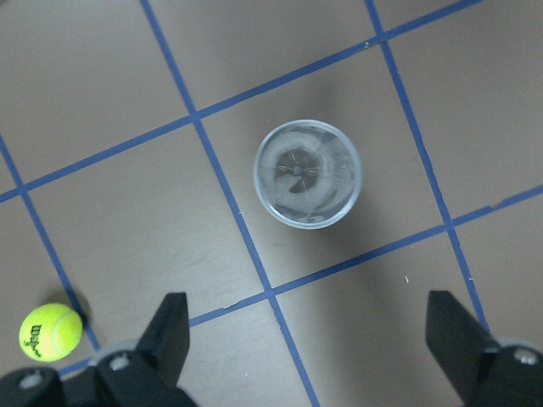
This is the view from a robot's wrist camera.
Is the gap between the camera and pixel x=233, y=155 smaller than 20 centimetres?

no

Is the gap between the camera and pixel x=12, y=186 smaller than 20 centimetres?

no

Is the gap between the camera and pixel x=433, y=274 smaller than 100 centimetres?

yes

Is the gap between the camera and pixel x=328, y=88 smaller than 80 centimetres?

yes

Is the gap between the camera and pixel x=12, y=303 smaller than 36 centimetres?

no

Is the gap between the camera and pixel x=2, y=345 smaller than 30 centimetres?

no

